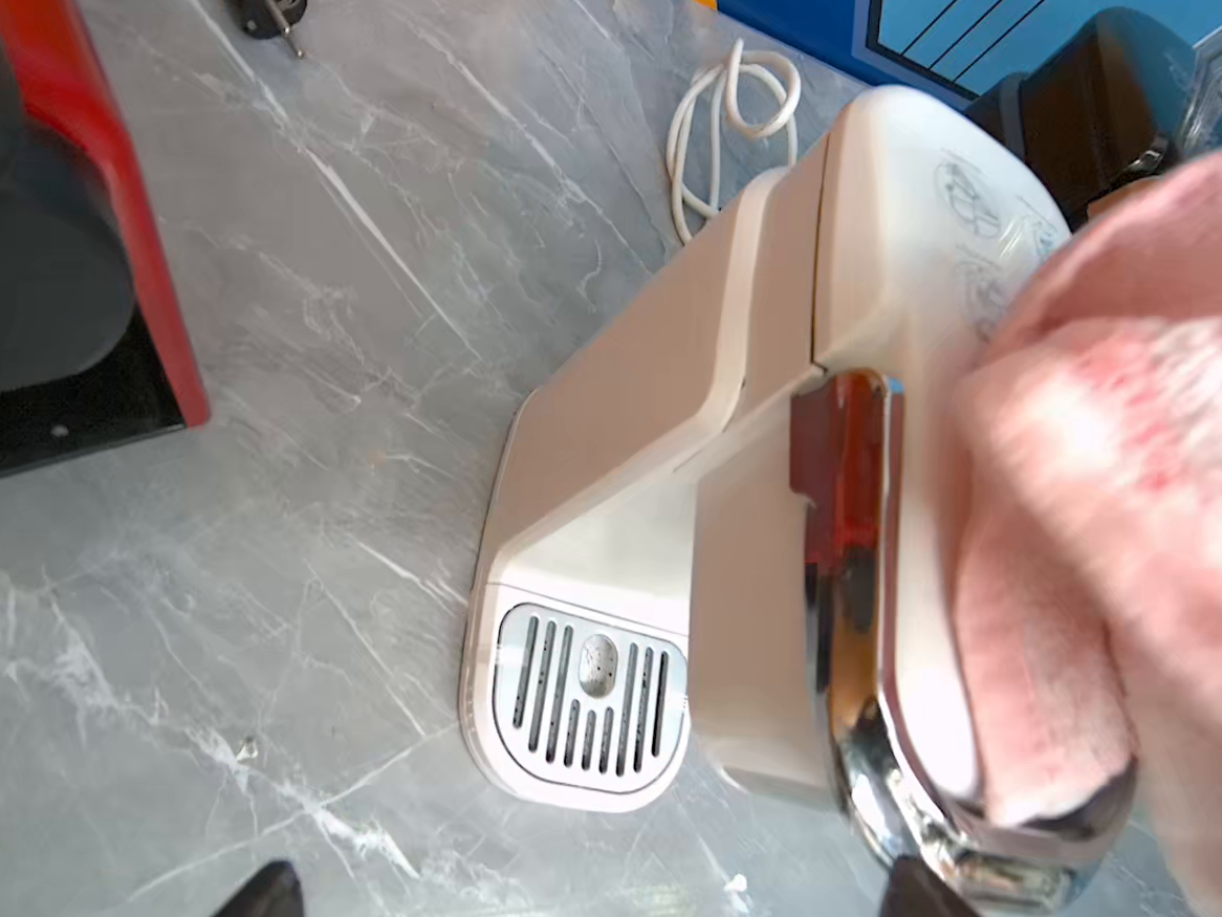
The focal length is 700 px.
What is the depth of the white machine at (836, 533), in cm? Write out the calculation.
True size ≈ 18.7 cm
Opposite edges: (778, 794), (933, 99)
Apparent size = √((933 - 778)² + (794 - 99)²) = 712 px
Distance = focal length · true size / apparent size = 700 · 18.7 / 712 = 18.4 cm
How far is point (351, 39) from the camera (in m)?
0.394
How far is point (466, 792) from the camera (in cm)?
31.7
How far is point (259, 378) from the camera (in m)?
0.323
